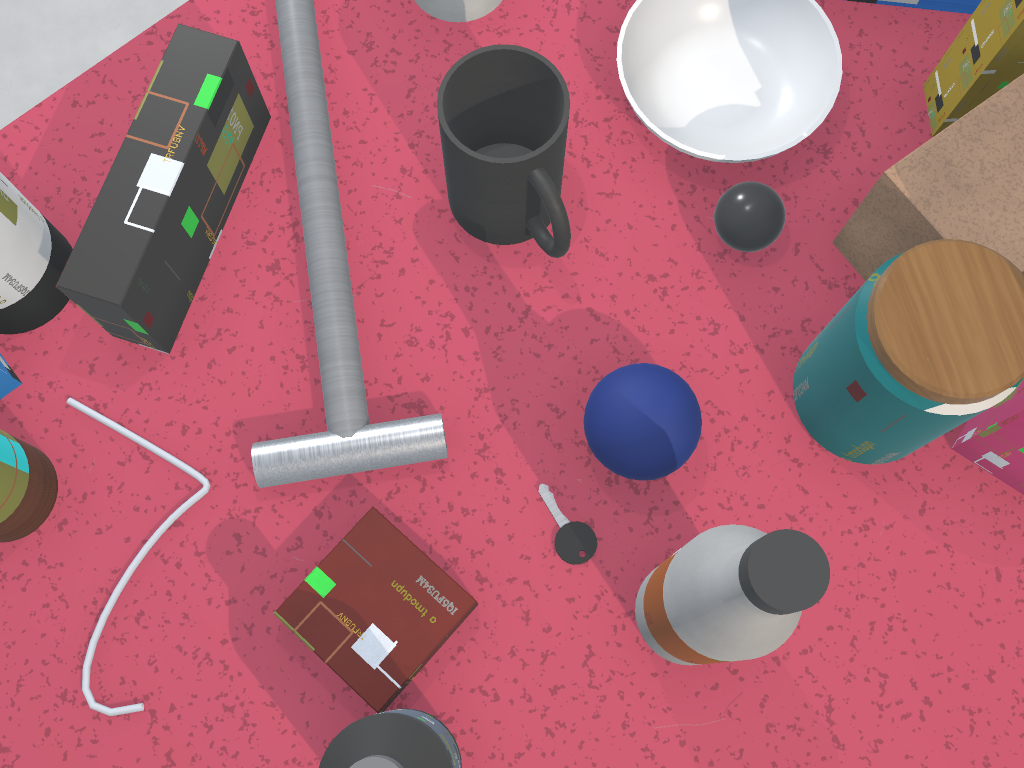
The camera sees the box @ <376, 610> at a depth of 23.1 inches.
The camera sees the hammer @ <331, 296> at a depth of 25.1 inches.
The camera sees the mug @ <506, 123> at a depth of 26.1 inches.
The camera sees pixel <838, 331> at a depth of 21.9 inches.
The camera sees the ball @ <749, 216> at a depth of 25.0 inches.
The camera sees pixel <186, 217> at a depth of 24.3 inches.
